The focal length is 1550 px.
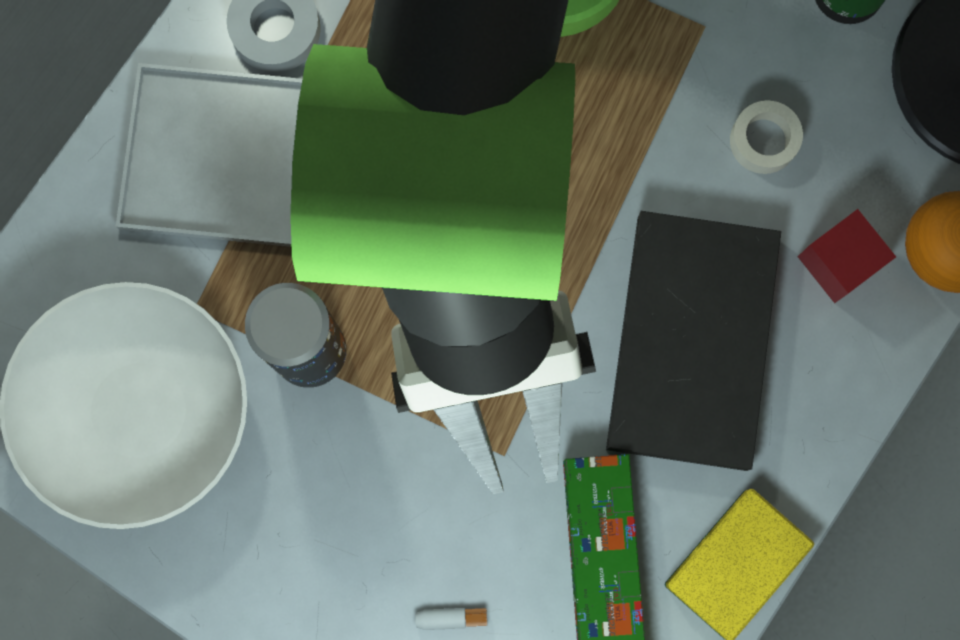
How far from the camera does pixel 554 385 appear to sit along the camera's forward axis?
682mm

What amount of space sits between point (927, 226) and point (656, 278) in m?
0.187

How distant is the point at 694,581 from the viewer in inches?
41.29

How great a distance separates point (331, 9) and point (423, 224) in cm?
65.6

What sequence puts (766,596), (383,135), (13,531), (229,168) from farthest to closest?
(13,531), (229,168), (766,596), (383,135)

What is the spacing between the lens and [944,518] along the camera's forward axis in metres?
1.723

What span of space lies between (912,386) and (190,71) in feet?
1.847

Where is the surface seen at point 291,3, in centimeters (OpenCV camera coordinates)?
(-13.6, -22.9, 111.7)

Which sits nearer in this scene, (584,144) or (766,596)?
(766,596)

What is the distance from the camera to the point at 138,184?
43.80 inches

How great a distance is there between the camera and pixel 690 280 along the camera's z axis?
1.080 metres

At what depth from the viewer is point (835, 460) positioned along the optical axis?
3.564 ft

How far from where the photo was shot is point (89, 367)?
109.1 cm

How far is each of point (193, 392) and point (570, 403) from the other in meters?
0.266

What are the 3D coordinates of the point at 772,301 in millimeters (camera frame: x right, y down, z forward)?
(204, -13, 1078)

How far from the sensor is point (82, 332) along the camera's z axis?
108.1 centimetres

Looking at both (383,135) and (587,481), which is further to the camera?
(587,481)
